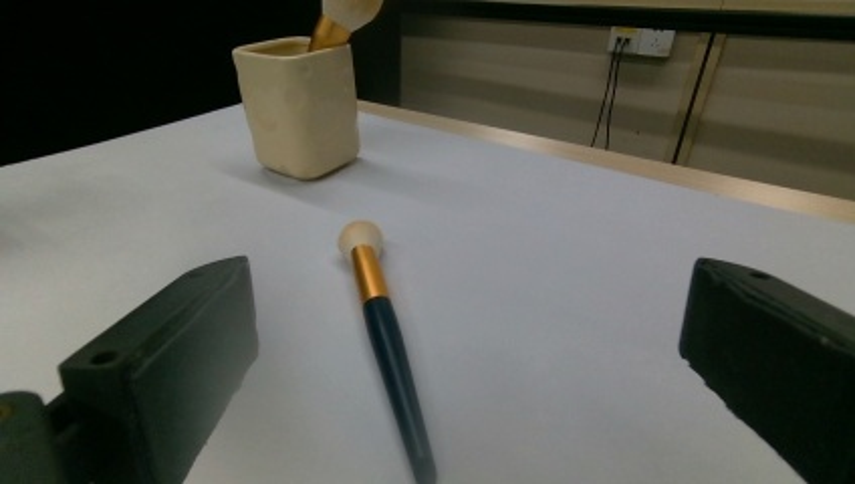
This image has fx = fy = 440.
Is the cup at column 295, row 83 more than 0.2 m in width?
No.

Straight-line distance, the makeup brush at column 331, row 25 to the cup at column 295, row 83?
Approx. 0.06 m.

